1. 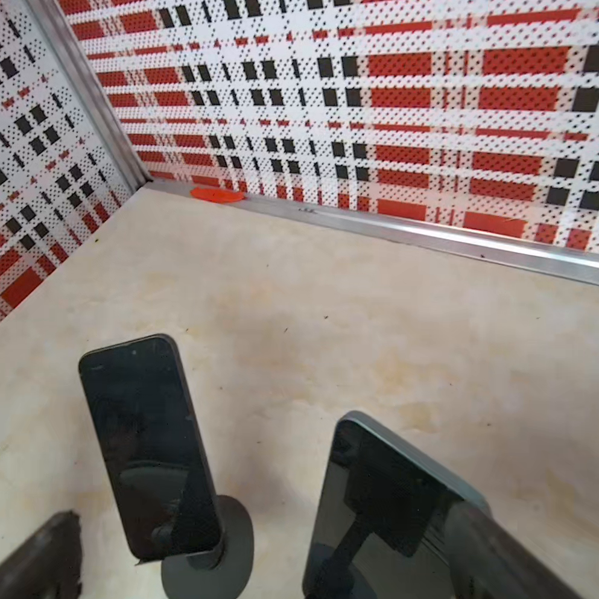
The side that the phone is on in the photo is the left.
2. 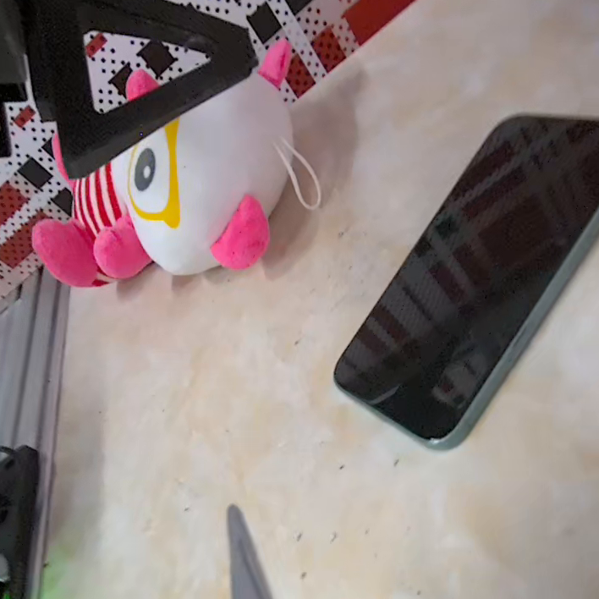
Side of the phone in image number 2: right.
